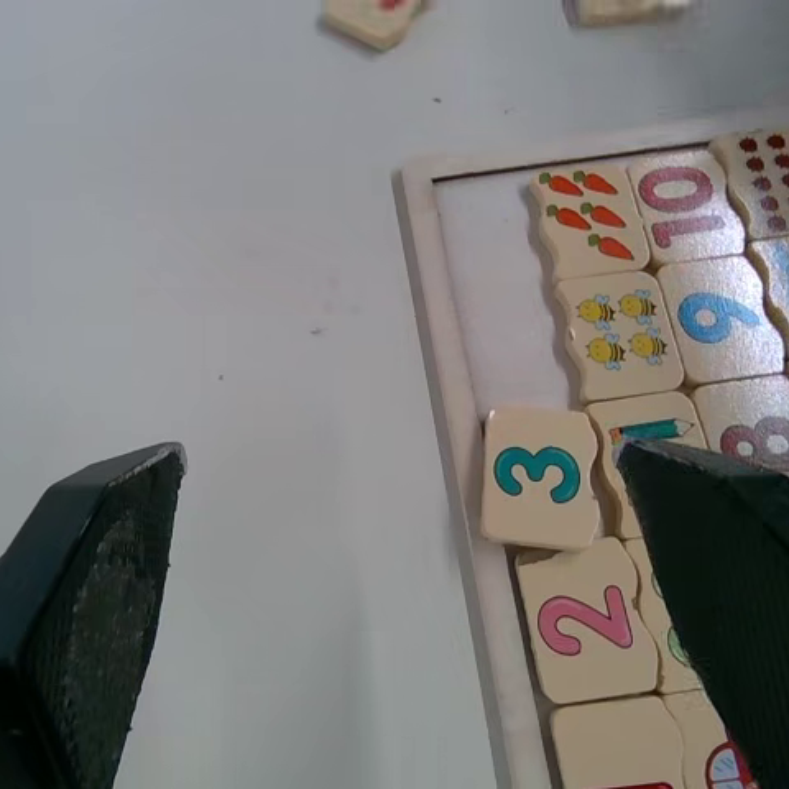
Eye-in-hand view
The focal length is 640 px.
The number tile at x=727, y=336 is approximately 0.026 m in width.
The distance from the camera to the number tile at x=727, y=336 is 0.177 m.
